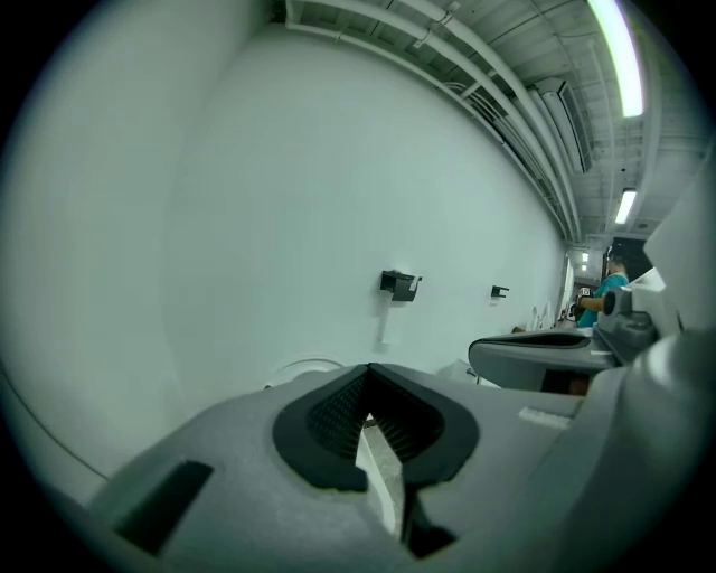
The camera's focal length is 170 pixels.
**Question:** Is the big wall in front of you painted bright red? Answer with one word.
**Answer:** No

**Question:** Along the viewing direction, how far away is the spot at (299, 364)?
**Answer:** Around 488 millimetres

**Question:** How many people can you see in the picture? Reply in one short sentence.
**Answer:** I can see one person.

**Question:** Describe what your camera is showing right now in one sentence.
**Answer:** A fisheye view past a grey gripper with black fingers shows a plain pale wall with small black fixtures on it, pipes and bright lights overhead, and a person in a teal top in the background on the right.

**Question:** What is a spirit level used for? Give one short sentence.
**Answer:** A spirit level is used to check whether a surface is perfectly horizontal or vertical.

